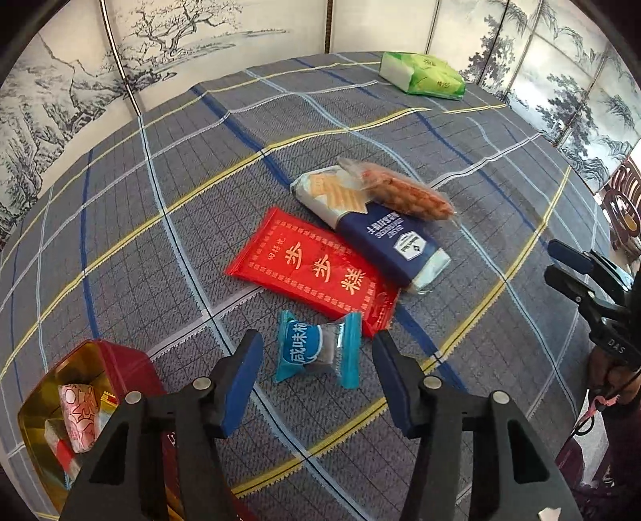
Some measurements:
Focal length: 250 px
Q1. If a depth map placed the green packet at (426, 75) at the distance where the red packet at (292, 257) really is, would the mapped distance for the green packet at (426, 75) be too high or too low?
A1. Too low.

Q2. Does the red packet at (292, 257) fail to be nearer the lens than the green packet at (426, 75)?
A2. No.

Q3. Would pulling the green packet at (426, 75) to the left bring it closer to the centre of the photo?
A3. Yes.

